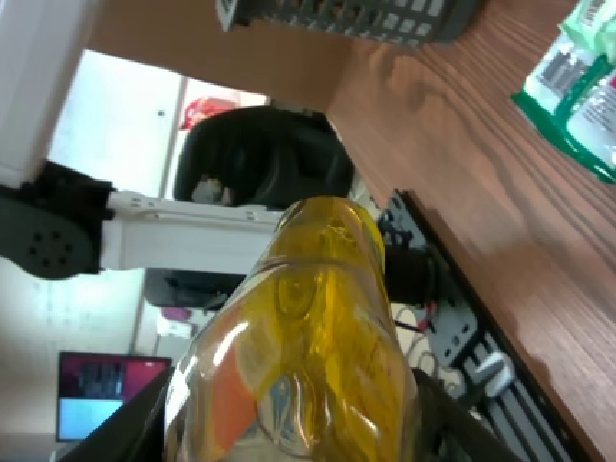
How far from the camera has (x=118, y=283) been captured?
3293 millimetres

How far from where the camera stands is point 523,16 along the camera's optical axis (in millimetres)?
471

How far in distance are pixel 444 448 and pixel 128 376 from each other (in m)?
1.731

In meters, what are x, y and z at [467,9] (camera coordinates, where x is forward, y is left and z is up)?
(0.543, -0.187, 0.261)

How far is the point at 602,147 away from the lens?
0.357 metres

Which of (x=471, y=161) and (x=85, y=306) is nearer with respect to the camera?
(x=471, y=161)

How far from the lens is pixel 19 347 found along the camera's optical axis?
133.20 inches

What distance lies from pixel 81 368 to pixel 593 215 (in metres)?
1.636

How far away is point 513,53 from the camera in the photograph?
47.7 centimetres

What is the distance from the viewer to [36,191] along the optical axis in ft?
1.174

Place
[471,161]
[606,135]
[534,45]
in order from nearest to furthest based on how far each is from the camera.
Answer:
[606,135] < [534,45] < [471,161]

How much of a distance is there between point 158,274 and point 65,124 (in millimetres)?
1017

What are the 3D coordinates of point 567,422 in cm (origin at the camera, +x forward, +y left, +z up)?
(36.4, -20.0, -14.7)

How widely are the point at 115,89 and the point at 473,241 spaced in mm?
2464

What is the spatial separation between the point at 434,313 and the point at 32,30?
0.437 meters

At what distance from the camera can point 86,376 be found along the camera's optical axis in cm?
158.7

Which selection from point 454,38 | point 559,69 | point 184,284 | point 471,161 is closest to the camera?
point 559,69

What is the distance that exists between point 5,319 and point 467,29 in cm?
366.7

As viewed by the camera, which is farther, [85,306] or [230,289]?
[85,306]

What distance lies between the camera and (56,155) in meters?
2.604

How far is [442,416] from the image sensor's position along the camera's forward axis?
73mm

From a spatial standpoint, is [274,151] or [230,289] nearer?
[274,151]

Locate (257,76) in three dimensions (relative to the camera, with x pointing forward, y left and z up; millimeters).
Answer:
(907, 99, 304)
